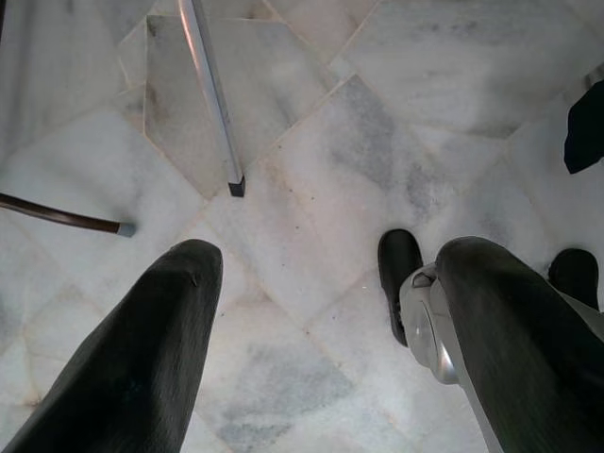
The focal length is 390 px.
[request] What is the distance between the camera and the pale marble floor seen at 311,142? Use inches. Roughly is fine. Write numbers in words.
[reply] Twenty-five inches.
[request] What is the depth value of the surface at 361,90? Use inches. Roughly is fine. Write numbers in words.
[reply] Twenty-five inches.
[request] Report the point-to-point distance between the surface at 272,109 and the pale marble floor seen at 311,142. Use inches. Roughly is fine. Write numbers in words.
[reply] Three inches.
[request] Estimate the distance that separates the surface at 45,276 and the surface at 390,335. Use inches. Roughly is fine. Write numbers in words.
[reply] Twenty-five inches.
[request] Depth to the surface at 272,109, please. Use inches. Roughly is fine. Write numbers in words.
[reply] Twenty-six inches.
